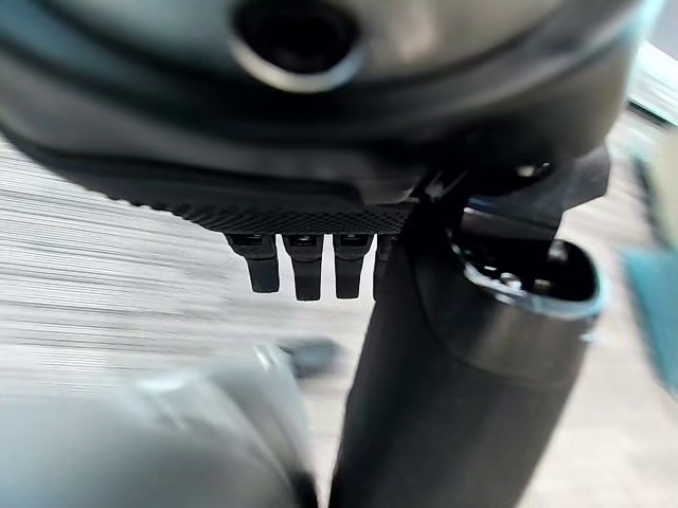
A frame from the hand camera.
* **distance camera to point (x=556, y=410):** 7 cm
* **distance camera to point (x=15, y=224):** 50 cm
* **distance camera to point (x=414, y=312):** 6 cm
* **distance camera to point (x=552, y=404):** 6 cm
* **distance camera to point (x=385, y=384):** 7 cm
